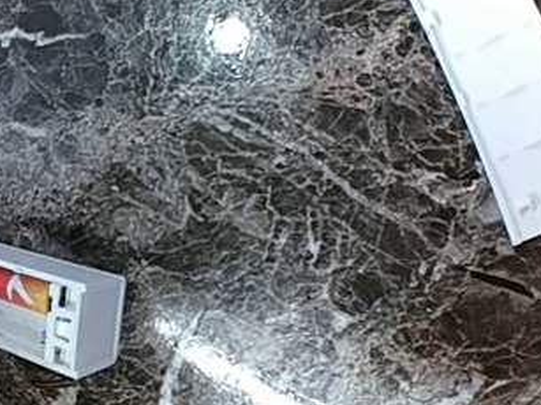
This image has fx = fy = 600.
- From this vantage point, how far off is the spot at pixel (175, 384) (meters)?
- approx. 0.176 m
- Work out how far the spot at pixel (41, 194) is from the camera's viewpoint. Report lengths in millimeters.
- approx. 193 mm
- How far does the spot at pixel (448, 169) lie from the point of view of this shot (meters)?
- approx. 0.149 m
